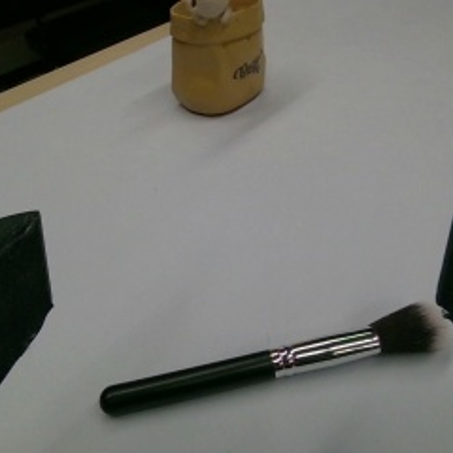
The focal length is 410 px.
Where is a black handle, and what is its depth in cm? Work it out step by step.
Location: (144, 393)
Opposite edges: (100, 403), (273, 364)
Size in the image = √((273 − 100)² + (403 − 364)²) = 177 px
Real size ≈ 7.4 cm
Depth = focal length × real size ÷ size in the image = 410 × 7.4 ÷ 177 = 17.1 cm
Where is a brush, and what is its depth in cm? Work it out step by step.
Location: (402, 335)
Opposite edges: (102, 393), (440, 324)
Size in the image = √((440 − 102)² + (393 − 324)²) = 345 px
Real size ≈ 15.2 cm
Depth = focal length × real size ÷ size in the image = 410 × 15.2 ÷ 345 = 18.1 cm
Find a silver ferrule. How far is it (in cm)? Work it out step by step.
Location: (336, 350)
Opposite edges: (275, 364), (377, 339)
Size in the image = √((377 − 275)² + (364 − 339)²) = 105 px
Real size ≈ 4.6 cm
Depth = focal length × real size ÷ size in the image = 410 × 4.6 ÷ 105 = 18.0 cm
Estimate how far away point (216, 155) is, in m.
0.305
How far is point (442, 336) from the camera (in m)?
0.182
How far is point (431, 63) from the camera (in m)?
0.380
